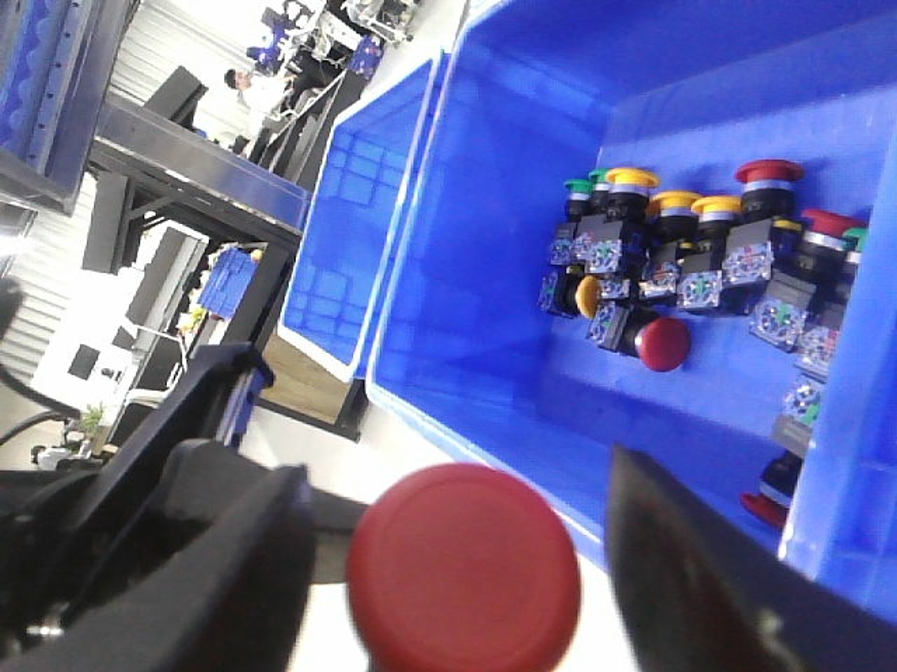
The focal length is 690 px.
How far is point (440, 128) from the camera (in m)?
0.576
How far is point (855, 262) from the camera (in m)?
0.347
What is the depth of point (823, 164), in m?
0.416
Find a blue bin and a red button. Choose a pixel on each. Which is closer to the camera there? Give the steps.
Blue bin: at (346, 255), depth ≈ 99.7 cm
Red button: at (463, 570), depth ≈ 10.7 cm
Comparison: 10.7 < 99.7
Closer to the camera: red button
